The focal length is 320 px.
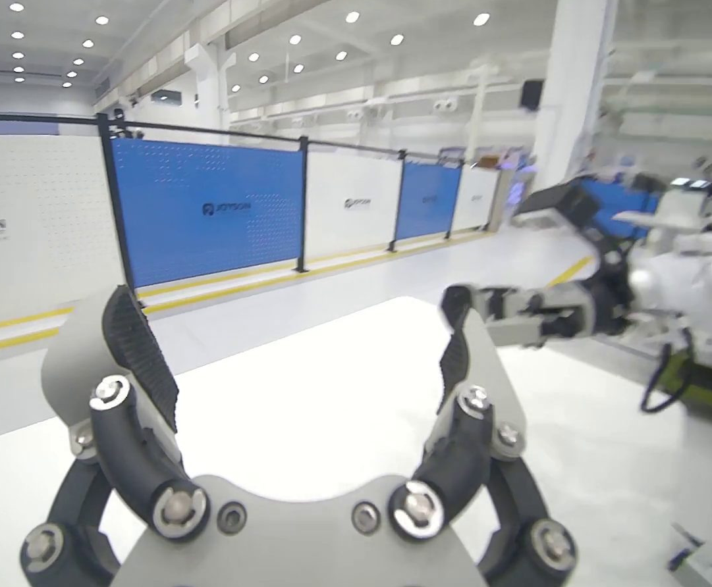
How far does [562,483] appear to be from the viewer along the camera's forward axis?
0.404m

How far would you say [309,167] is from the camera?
263.1cm

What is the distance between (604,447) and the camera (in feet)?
1.542

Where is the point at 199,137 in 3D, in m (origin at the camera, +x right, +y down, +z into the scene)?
(-1.034, -1.051, 1.964)

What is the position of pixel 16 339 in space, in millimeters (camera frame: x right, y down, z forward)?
(-1744, 237, 1320)

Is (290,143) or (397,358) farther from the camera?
(290,143)

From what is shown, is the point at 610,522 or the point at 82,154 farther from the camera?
the point at 82,154

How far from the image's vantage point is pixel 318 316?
2065mm

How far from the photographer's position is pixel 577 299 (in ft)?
0.994

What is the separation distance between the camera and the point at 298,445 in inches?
15.64

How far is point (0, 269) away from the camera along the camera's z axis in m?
1.302

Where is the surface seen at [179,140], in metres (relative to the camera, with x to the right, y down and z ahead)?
(-1.121, -0.987, 1.860)

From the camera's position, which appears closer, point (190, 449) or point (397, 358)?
point (190, 449)

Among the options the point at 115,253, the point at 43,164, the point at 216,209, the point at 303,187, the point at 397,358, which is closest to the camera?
the point at 397,358

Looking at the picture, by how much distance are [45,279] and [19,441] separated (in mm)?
1756

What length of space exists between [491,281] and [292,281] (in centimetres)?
188.0

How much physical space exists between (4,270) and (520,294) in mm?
2209

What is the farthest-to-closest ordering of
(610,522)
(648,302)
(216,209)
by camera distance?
(216,209) > (610,522) > (648,302)

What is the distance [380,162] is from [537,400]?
311.6 cm

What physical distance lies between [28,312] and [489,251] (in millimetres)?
4501

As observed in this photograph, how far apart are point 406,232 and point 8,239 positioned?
3.656m

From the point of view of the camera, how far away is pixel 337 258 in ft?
10.772

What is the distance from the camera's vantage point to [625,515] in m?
0.368
